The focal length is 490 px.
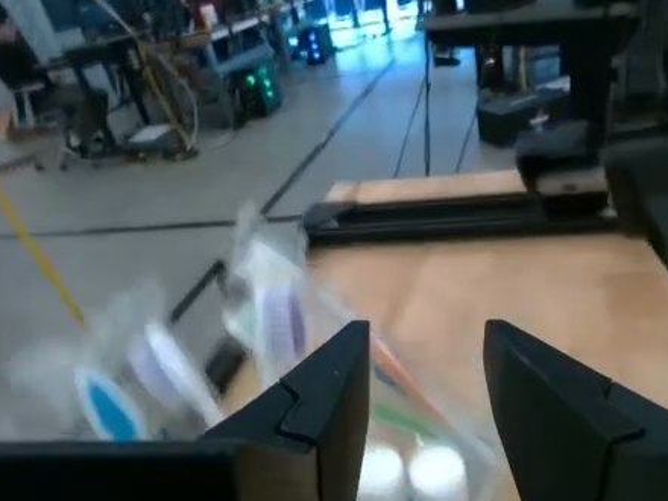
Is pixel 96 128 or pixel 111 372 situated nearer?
pixel 111 372

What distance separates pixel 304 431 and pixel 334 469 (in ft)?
0.038

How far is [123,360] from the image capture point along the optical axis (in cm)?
18.6

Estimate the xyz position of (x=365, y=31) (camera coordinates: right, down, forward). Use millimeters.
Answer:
(353, -2435, 5436)

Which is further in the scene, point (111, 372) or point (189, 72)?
point (189, 72)

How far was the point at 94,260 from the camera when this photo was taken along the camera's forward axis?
2.811 m

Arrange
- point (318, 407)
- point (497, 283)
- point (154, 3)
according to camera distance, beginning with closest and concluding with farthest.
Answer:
point (318, 407) < point (497, 283) < point (154, 3)

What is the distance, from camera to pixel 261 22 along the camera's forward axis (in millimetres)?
4955

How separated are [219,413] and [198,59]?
4.620 meters

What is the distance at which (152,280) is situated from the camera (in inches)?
96.58

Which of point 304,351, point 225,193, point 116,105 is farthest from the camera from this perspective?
point 116,105

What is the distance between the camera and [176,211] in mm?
3167

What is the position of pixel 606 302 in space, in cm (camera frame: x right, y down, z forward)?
(21.9, 4.2, 37.5)

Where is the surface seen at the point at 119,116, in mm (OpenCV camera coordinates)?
(-1912, -1204, 4578)

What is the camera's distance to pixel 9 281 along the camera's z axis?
282.4 centimetres

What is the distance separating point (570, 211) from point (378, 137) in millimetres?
3390

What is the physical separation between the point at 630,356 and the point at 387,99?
4224mm

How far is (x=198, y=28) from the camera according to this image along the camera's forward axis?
4368 millimetres

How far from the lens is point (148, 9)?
410.4 cm

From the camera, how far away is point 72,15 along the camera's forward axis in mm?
3862

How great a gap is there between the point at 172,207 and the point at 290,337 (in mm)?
3209

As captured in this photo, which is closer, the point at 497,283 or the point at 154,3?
the point at 497,283

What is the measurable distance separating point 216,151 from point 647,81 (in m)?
4.134
